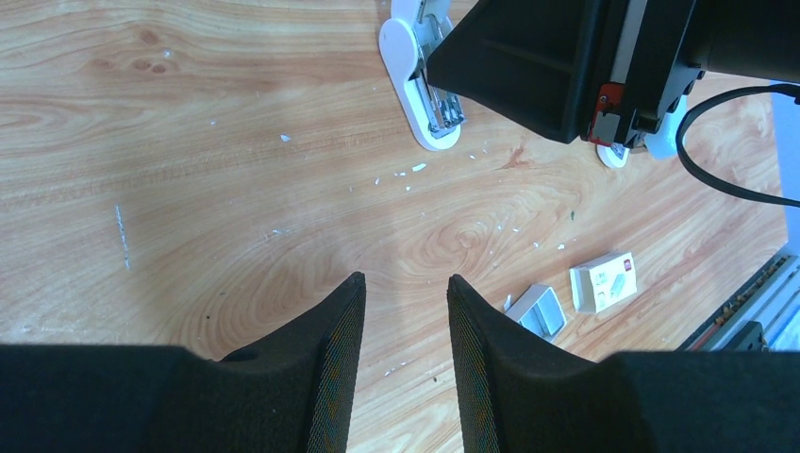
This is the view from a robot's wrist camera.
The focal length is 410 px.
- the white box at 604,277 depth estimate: 27.5 cm
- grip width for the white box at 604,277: 3.3 cm
